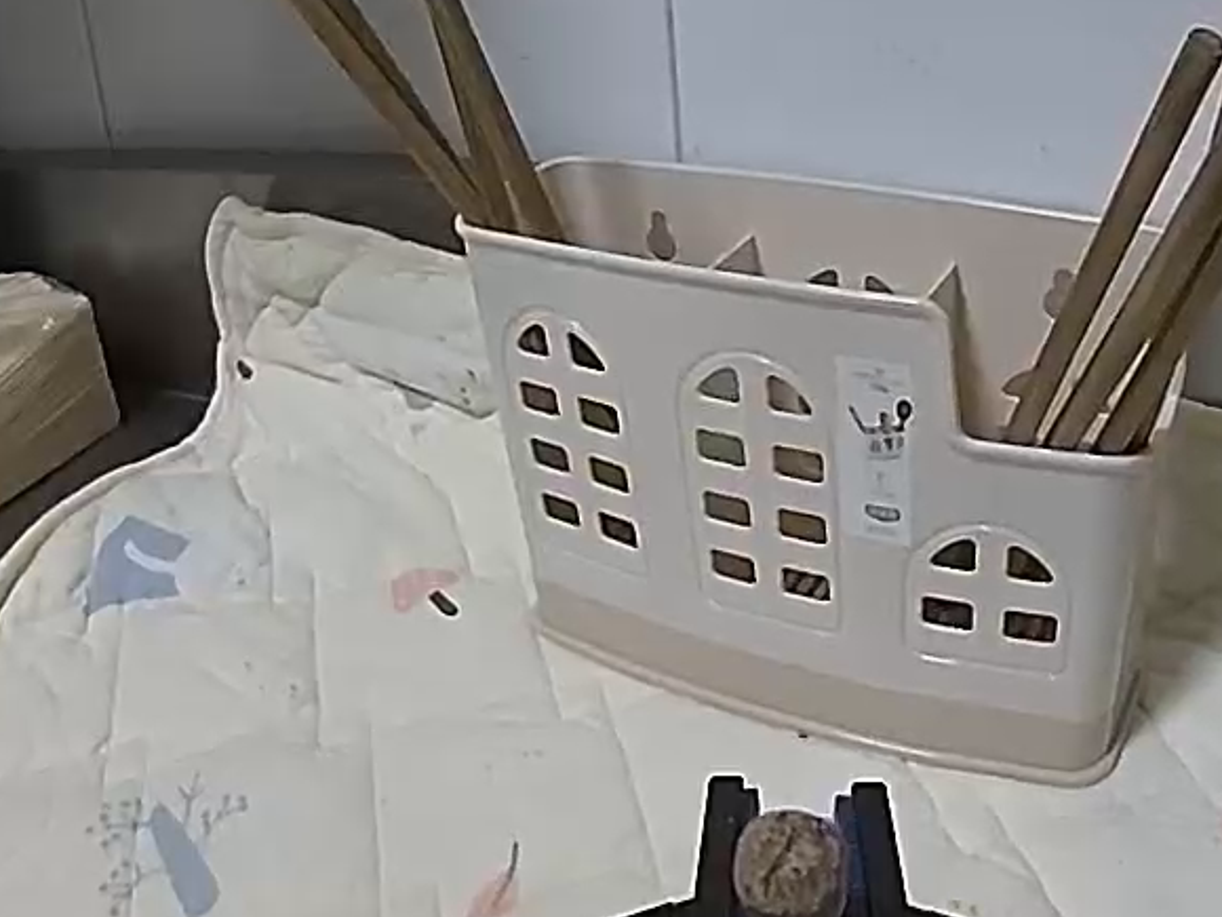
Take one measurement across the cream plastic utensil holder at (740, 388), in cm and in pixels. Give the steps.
Physical size ≈ 15.4 cm
Edge pixels: (767, 716), (834, 187)
Size in pixels = √((834 - 767)² + (716 - 187)²) = 533 px
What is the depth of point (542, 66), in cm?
46.7
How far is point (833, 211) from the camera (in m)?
0.361
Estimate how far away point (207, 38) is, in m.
0.524
